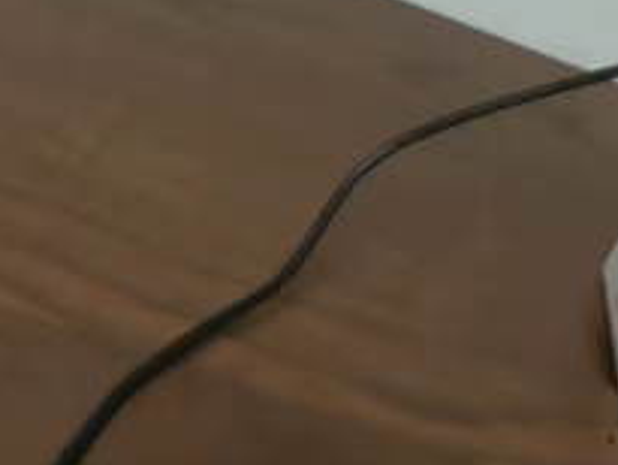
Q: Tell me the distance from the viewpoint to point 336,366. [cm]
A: Around 34.4 cm.
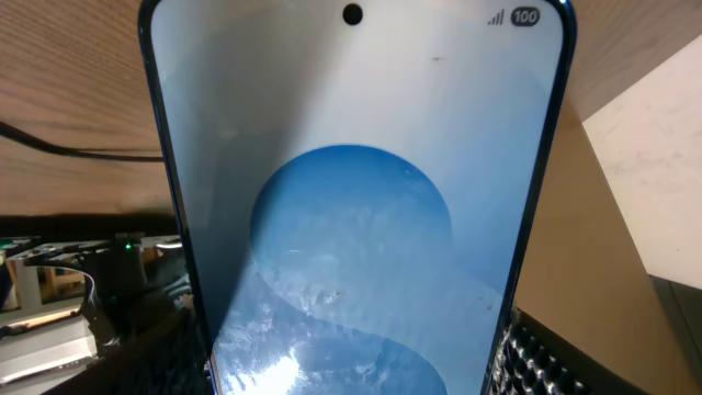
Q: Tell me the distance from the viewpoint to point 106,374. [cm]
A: Around 6.0 cm.
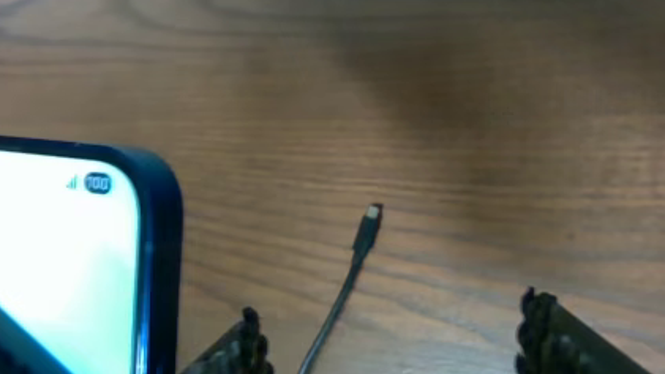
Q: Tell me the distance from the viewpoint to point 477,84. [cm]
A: Around 29.9 cm.
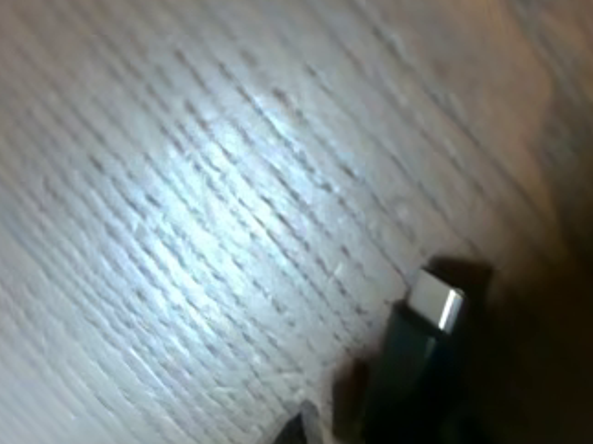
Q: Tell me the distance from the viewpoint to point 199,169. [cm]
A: Around 9.4 cm.
